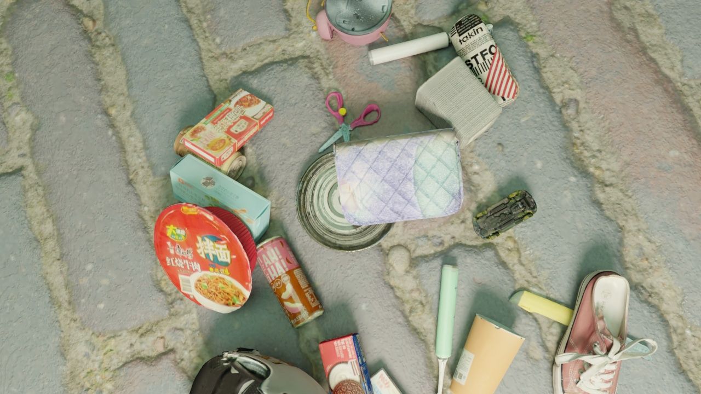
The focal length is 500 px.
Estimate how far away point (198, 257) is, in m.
0.774
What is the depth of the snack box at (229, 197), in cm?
84.0
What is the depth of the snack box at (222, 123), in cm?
85.9
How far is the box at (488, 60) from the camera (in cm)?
85.1
